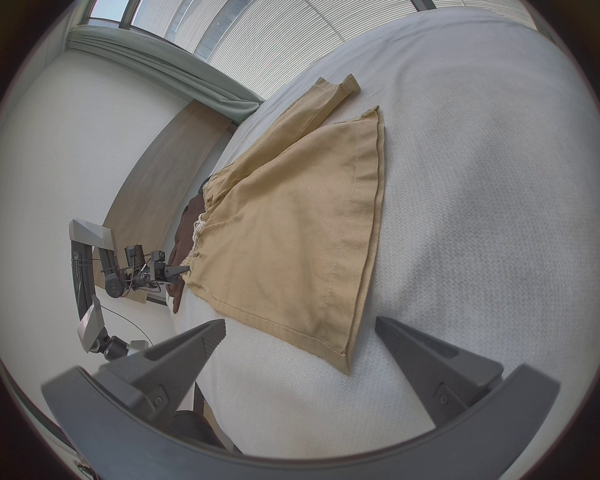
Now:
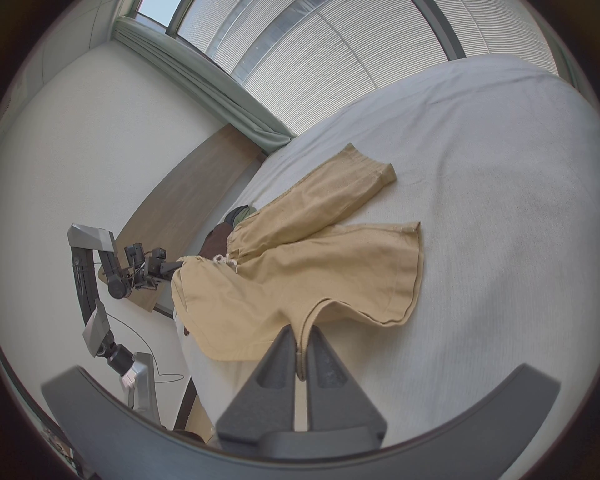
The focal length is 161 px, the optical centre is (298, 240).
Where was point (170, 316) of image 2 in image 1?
[163, 303]
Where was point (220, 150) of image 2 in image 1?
[188, 128]
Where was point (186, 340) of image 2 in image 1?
[176, 318]
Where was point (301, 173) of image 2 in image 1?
[267, 127]
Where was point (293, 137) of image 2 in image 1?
[262, 102]
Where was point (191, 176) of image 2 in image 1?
[161, 158]
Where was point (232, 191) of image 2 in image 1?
[206, 166]
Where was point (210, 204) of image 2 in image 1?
[185, 183]
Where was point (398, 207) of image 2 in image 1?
[357, 117]
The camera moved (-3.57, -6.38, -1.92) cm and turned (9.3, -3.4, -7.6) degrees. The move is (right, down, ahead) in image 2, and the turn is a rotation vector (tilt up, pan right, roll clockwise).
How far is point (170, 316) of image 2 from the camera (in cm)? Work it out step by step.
In image 1: (163, 303)
Lens distortion: too large to triangulate
Depth ≈ 74.5 cm
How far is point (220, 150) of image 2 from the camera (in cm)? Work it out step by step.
In image 1: (188, 128)
Lens distortion: too large to triangulate
Depth ≈ 107.2 cm
